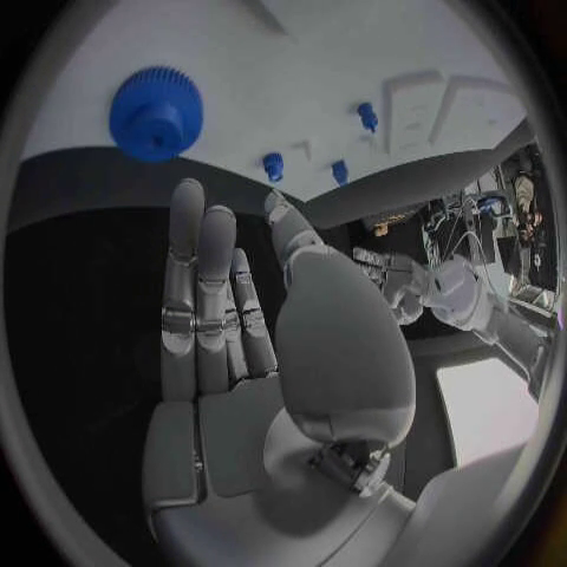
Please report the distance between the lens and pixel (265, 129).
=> That's 0.110 m.
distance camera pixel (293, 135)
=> Roughly 0.123 m.
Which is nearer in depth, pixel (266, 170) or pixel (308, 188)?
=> Pixel (266, 170) is nearer.
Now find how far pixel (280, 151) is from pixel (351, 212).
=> About 0.418 m.
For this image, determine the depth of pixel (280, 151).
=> The depth is 0.144 m.
